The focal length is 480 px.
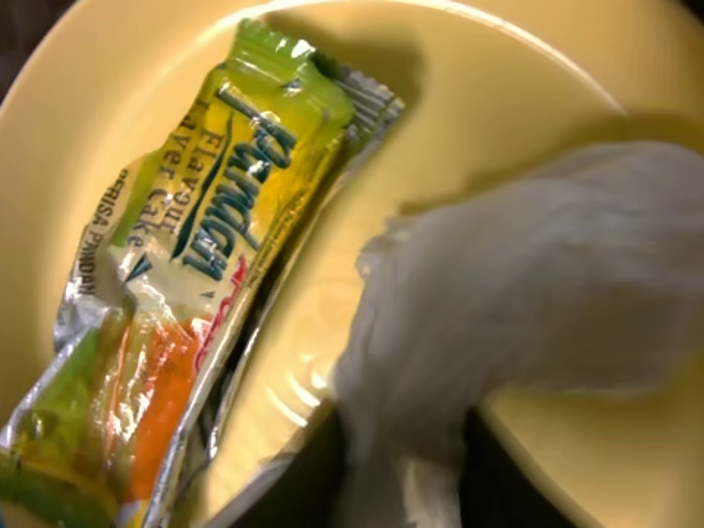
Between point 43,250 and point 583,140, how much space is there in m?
0.13

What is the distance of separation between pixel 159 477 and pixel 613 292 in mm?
113

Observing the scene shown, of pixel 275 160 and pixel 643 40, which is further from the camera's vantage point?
pixel 275 160

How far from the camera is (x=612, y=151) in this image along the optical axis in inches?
3.32

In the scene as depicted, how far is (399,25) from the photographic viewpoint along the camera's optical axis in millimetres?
101

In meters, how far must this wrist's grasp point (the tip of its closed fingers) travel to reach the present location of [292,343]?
0.04

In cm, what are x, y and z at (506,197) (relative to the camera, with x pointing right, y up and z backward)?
(3.0, 1.3, -8.8)

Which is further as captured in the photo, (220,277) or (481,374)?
(220,277)

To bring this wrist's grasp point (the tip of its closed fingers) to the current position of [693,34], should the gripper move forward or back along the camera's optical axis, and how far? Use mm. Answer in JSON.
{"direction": "back", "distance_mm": 19}

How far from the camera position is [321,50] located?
0.11 metres

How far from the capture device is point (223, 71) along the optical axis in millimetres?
108

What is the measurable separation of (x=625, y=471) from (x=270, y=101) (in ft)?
0.35

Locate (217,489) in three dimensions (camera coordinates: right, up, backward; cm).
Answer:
(-3.5, -6.0, -13.0)

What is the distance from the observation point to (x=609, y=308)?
83mm

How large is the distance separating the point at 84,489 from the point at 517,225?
12.5 cm

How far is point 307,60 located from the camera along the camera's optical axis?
0.337 feet

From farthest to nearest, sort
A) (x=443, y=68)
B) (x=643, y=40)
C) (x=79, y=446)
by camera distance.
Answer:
1. (x=79, y=446)
2. (x=443, y=68)
3. (x=643, y=40)

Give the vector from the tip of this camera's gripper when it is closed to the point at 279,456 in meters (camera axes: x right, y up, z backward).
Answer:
(-0.026, -0.015, -0.029)

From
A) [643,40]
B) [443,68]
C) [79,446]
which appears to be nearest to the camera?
[643,40]

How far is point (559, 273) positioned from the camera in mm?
84

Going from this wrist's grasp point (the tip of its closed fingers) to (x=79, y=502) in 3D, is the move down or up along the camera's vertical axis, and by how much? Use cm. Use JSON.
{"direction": "down", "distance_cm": 2.6}

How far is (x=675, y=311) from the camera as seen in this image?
80 millimetres

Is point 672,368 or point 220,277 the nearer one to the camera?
point 672,368

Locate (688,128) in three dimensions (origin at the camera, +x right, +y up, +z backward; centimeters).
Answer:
(6.2, 2.5, -8.2)

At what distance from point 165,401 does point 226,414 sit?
15 mm

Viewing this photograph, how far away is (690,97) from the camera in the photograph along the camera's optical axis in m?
0.08
